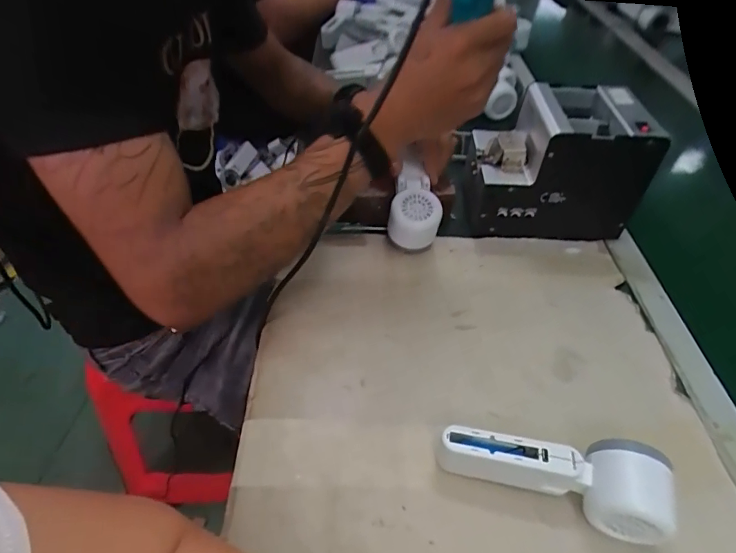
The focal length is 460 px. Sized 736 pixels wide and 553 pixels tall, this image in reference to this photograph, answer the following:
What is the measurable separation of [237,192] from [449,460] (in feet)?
0.928

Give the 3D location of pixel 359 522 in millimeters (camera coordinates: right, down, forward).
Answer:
(-6, 182, 341)

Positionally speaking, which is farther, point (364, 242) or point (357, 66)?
point (357, 66)

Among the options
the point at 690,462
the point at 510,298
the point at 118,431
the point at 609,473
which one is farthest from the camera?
the point at 118,431

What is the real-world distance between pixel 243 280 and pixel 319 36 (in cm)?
76.2

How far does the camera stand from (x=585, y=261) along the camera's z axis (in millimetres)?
543

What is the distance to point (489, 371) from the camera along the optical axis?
44.4 centimetres

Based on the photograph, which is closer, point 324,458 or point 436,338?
point 324,458

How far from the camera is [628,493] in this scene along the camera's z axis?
1.070 ft

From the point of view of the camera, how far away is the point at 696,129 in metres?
1.285

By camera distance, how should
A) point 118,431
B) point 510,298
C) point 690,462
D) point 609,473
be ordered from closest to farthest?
1. point 609,473
2. point 690,462
3. point 510,298
4. point 118,431

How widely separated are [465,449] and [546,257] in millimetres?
284

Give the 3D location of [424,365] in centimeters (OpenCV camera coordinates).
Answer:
(5.4, 8.5, 44.1)

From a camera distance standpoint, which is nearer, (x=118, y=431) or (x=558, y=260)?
(x=558, y=260)

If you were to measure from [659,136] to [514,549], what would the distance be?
406 millimetres

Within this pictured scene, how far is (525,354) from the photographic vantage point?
46.0 cm

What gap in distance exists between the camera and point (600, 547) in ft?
1.112

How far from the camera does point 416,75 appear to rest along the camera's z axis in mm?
339

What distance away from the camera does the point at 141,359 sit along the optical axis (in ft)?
1.941

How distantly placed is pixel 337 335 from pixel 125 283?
0.633 feet

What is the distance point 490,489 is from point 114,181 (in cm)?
37.5

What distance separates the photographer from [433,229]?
52.2 cm

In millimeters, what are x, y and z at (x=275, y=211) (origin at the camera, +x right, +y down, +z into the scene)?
(-77, -54, 386)
